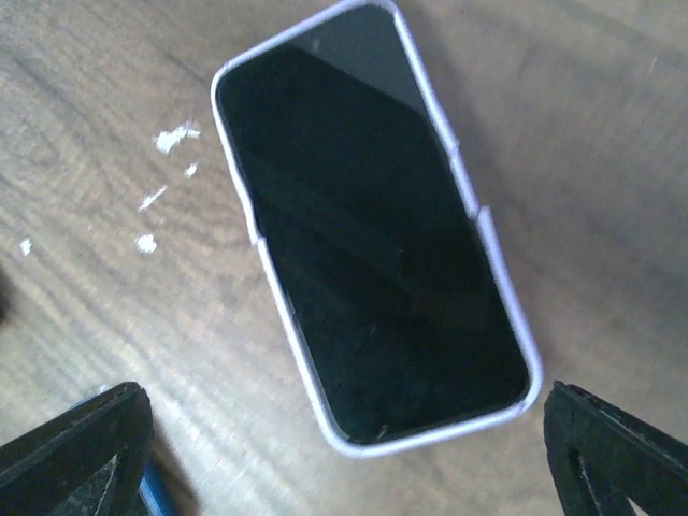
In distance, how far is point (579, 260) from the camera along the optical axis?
0.457ft

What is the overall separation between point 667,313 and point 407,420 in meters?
0.090

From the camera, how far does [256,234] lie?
155mm

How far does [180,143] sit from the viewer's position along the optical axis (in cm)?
17.4

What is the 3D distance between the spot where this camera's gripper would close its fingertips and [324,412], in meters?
0.055

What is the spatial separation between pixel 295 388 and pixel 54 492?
10.0 centimetres

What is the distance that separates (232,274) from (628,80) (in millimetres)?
156

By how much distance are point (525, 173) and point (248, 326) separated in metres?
0.116

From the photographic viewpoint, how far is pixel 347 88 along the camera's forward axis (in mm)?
148

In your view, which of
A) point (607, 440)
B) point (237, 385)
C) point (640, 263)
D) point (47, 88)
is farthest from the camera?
point (47, 88)

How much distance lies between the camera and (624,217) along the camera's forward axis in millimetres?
137

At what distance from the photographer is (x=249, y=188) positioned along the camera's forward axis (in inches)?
6.10

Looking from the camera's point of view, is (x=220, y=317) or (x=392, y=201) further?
(x=220, y=317)

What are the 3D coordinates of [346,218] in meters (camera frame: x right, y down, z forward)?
(0.002, -0.014, 0.147)

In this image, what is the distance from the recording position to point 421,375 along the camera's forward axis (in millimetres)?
139

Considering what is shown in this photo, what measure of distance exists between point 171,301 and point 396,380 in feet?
0.318

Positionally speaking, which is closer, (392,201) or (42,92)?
(392,201)

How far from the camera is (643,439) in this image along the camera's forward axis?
0.066 metres

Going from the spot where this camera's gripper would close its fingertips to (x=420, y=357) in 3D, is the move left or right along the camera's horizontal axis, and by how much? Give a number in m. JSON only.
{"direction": "right", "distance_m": 0.025}

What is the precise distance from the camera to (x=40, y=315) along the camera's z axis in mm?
187

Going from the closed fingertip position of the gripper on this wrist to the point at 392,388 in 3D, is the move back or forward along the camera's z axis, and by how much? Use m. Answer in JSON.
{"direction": "forward", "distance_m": 0.046}

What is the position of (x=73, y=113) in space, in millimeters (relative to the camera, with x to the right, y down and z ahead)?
(-121, -65, 187)

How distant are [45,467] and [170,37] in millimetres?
172

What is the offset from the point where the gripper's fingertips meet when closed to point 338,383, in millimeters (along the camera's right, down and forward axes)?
(-3, 9, 50)

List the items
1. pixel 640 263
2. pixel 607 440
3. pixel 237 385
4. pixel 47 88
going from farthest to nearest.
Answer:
pixel 47 88 → pixel 237 385 → pixel 640 263 → pixel 607 440

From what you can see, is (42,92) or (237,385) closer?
(237,385)

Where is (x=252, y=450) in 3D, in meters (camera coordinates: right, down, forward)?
(-0.035, 0.075, 0.163)
